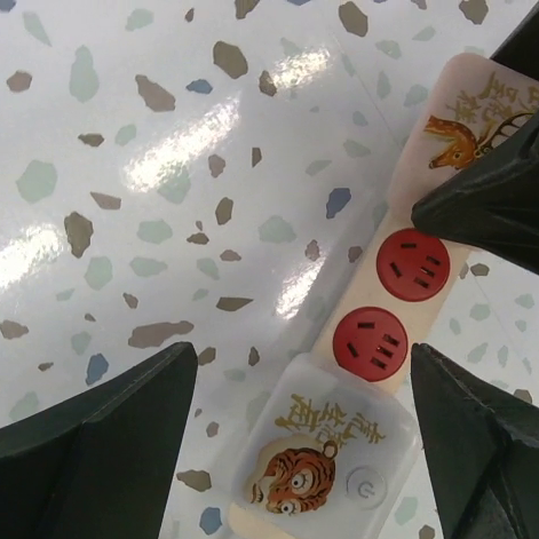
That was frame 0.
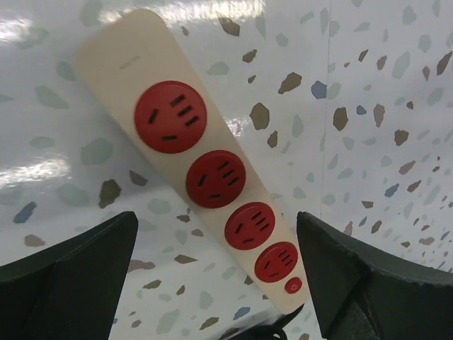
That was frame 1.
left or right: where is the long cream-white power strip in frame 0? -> Right
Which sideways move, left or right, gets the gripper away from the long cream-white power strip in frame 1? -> Right
